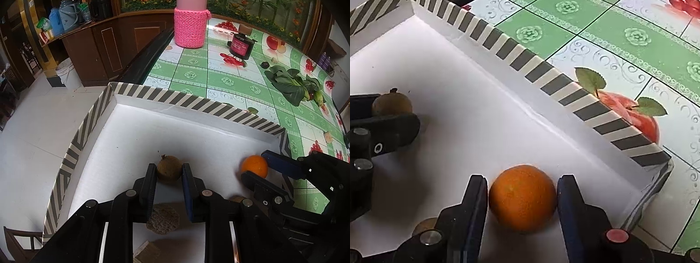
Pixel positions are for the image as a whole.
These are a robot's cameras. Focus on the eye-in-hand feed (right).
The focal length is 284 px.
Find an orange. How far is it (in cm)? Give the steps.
Position in the image: (523, 198)
Endpoints: (521, 164), (525, 233)
Span in pixels = √((525 − 521)² + (233 − 164)²) = 69 px
Actual span ≈ 2.9 cm
Distance = focal length × actual span / span in pixels = 284 × 2.9 / 69 = 11.9 cm
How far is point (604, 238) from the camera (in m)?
0.074
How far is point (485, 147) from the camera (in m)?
0.153
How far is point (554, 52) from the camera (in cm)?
20.3
